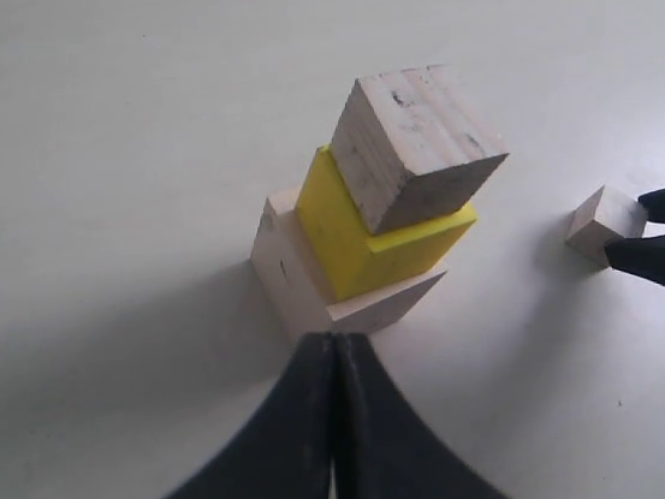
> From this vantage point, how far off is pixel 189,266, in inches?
15.3
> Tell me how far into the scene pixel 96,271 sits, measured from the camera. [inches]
14.7
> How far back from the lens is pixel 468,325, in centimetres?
41.3
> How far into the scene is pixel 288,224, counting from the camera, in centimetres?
32.3
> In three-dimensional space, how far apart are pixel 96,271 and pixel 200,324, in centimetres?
7.3
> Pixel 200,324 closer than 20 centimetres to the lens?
no
